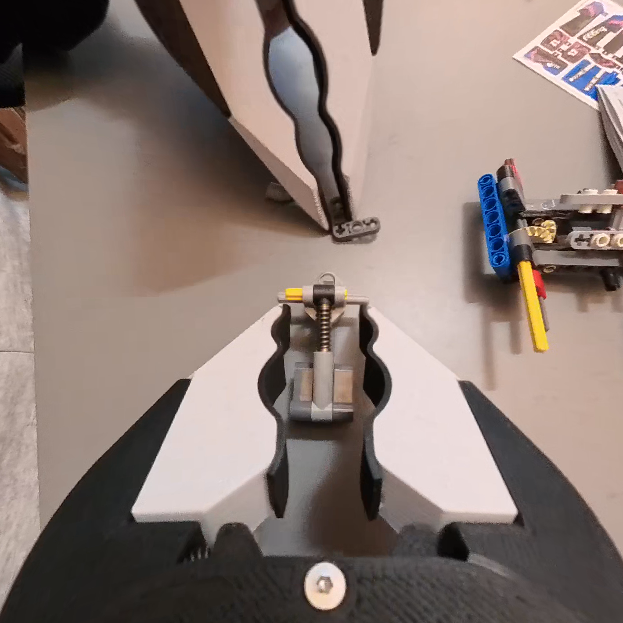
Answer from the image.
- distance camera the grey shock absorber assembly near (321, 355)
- About 13.2 cm.
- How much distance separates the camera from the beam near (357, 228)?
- Close to 18.0 cm.
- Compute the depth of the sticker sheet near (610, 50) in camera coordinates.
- The sticker sheet near (610, 50) sits about 22.4 cm away.
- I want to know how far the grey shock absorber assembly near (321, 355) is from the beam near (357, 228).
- Approximately 7.7 cm.
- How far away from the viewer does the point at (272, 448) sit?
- That's 7.2 cm.
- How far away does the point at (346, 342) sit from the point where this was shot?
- It's about 16.3 cm away.
